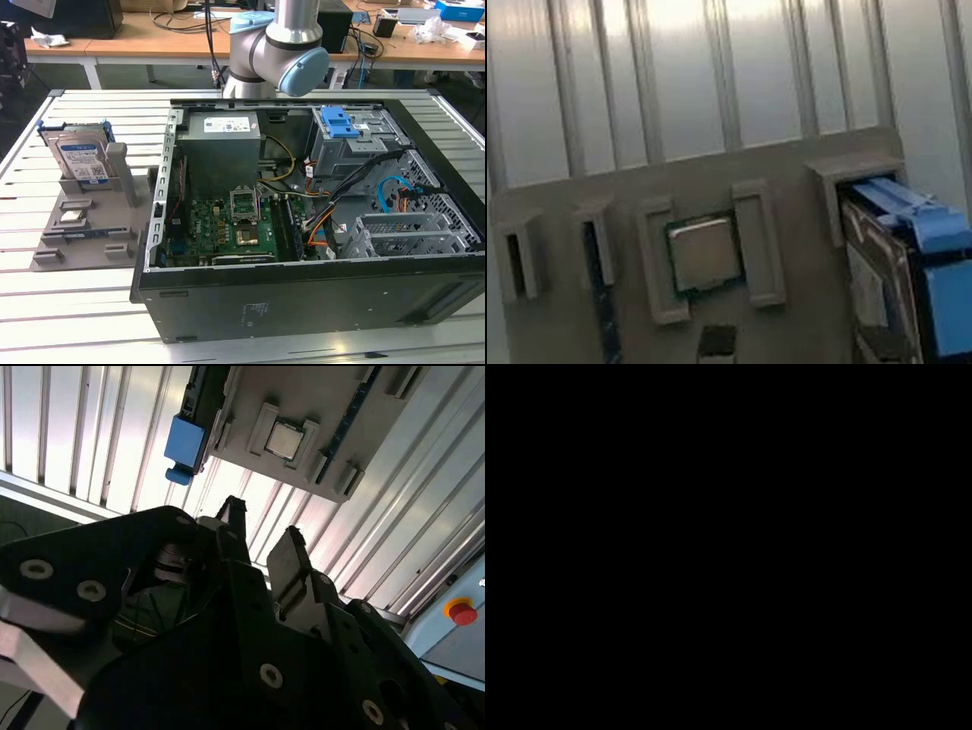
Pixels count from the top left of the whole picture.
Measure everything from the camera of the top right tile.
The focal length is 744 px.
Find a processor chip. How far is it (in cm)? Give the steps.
Pixel: (704, 258)
Edge pixels: (697, 220), (710, 288)
Size in pixels = sqrt((710 - 697)^2 + (288 - 220)^2) = 69 px
Real size ≈ 3.4 cm
Depth = focal length * real size / size in pixels = 744 * 3.4 / 69 = 36.7 cm
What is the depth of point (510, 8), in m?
0.376
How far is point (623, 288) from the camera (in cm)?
36.4
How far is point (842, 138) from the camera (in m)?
0.372
